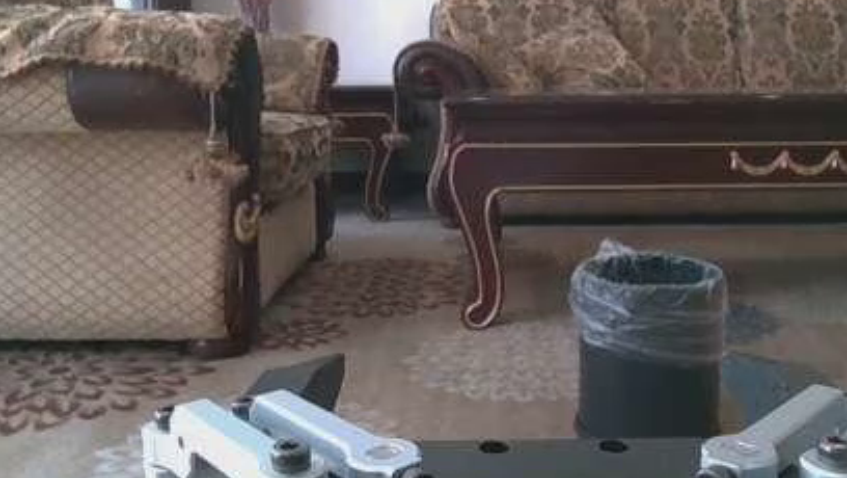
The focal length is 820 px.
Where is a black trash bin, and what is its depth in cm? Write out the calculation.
Position in the image: (648, 310)
Endpoints: (580, 339), (723, 339)
Size in the image = 723 - 580 = 143 px
Actual size ≈ 20.7 cm
Depth = focal length * actual size / size in the image = 820 * 20.7 / 143 = 118.7 cm
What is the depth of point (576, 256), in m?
2.474
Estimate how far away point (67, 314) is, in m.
1.554
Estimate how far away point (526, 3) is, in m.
3.443
